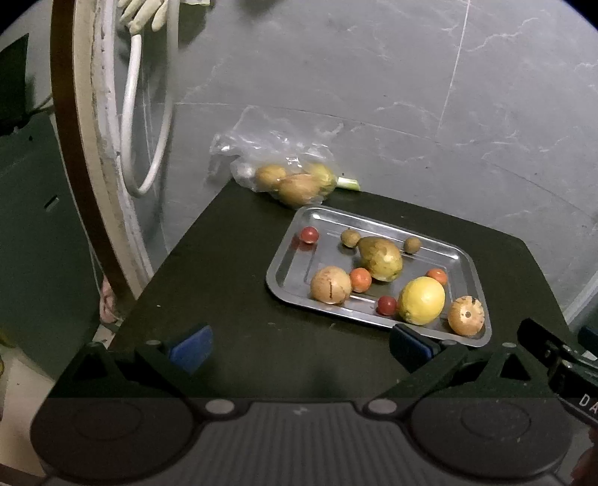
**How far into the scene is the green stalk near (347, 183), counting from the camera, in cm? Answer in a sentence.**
The depth is 54 cm.

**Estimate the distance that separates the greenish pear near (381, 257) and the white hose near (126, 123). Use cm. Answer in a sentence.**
My estimate is 41 cm.

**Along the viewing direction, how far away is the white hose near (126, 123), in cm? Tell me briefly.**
32 cm or so.

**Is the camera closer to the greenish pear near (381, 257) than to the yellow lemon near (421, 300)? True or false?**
False

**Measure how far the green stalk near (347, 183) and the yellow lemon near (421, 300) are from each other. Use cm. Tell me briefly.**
Somewhere around 32 cm.

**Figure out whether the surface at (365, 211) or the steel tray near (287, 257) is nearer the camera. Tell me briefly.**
Closer: the steel tray near (287, 257)

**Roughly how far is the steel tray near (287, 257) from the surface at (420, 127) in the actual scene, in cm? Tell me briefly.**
approx 35 cm

